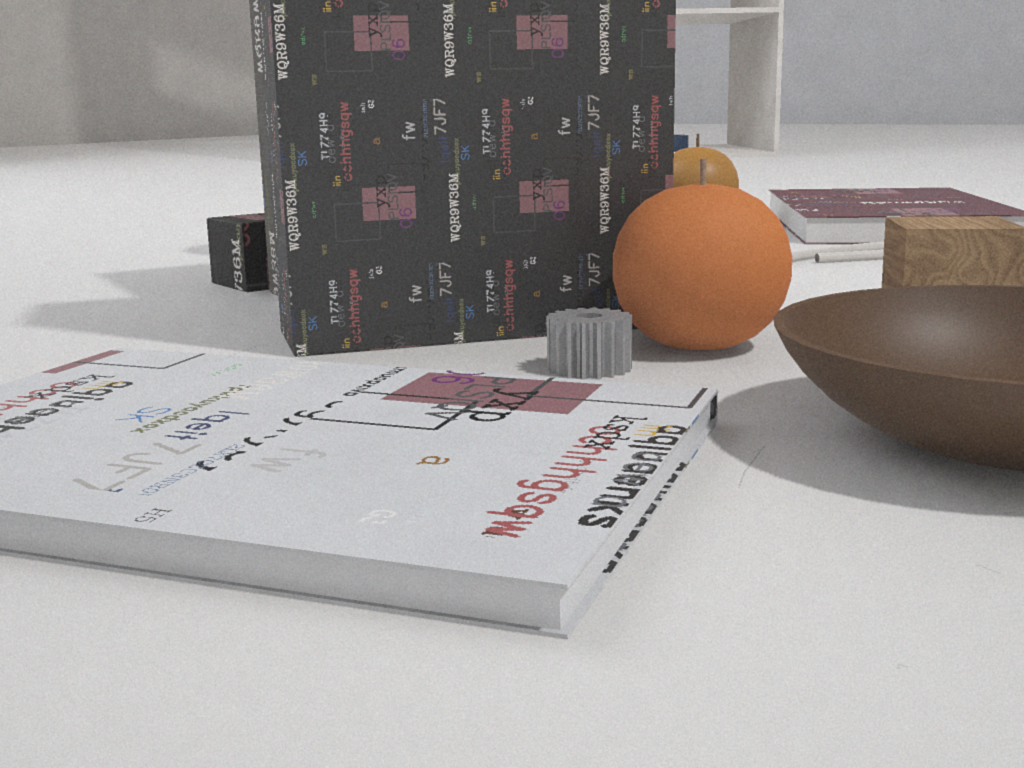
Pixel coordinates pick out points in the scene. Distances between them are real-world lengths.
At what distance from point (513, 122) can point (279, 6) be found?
103 mm

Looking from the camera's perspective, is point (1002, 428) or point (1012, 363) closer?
point (1002, 428)

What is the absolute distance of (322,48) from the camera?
45.0 centimetres

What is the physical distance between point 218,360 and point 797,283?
13.33 inches

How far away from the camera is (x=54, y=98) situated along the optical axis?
9.404 ft

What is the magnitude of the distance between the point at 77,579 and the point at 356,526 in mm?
64

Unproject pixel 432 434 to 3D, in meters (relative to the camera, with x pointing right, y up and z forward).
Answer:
(-0.022, -0.014, 0.323)

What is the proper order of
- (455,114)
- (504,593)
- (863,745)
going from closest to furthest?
(863,745)
(504,593)
(455,114)

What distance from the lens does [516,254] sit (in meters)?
0.492

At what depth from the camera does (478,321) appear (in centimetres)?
49.4

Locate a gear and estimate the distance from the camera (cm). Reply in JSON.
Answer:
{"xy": [589, 343], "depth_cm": 42.7}

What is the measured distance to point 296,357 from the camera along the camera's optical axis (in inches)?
18.68

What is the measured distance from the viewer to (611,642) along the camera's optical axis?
0.224 metres

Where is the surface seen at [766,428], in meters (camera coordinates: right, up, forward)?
(0.080, -0.014, 0.362)

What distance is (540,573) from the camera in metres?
0.228

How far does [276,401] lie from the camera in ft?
1.185

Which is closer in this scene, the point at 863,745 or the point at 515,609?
the point at 863,745

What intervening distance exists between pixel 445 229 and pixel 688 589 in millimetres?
266
